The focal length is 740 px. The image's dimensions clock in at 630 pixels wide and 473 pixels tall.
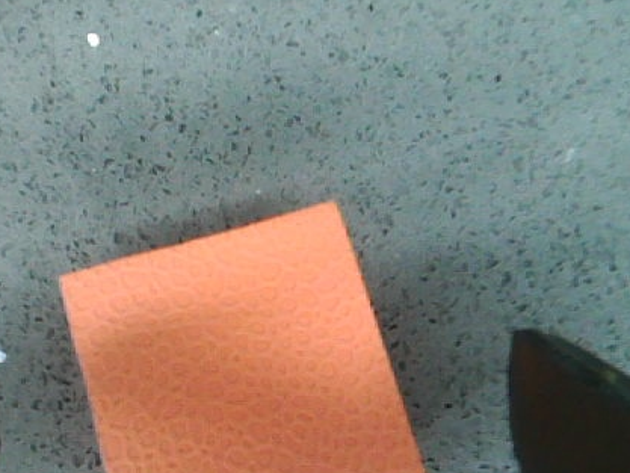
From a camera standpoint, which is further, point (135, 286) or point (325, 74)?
point (325, 74)

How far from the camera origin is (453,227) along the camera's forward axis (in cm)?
22.4

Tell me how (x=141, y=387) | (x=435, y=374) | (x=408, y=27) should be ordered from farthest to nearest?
(x=408, y=27) > (x=435, y=374) > (x=141, y=387)

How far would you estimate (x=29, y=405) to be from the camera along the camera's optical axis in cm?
19.6

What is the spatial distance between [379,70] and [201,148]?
0.201ft

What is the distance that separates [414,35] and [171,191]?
0.092 metres

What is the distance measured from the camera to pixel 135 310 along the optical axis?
5.74 inches

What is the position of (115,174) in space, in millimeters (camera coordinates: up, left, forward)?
(18, 58, 213)

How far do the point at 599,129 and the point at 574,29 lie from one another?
0.112 feet

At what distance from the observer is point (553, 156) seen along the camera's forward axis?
0.766 ft

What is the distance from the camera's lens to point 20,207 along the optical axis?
0.679 ft

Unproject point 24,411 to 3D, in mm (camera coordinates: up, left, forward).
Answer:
(-47, 78, 195)

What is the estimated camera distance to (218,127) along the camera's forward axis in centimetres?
22.1

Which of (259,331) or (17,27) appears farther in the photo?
(17,27)

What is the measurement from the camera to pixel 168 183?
8.46 inches

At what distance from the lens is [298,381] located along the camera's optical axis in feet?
0.483

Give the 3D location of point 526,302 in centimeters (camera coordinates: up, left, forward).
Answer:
(-1.9, -6.1, 22.2)

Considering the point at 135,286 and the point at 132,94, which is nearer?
the point at 135,286

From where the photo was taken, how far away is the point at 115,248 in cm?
20.8

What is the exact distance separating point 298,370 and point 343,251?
0.086 ft

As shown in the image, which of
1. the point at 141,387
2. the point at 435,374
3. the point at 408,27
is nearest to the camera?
the point at 141,387

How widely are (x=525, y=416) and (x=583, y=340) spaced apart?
12.6cm

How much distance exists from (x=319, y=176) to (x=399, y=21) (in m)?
0.058
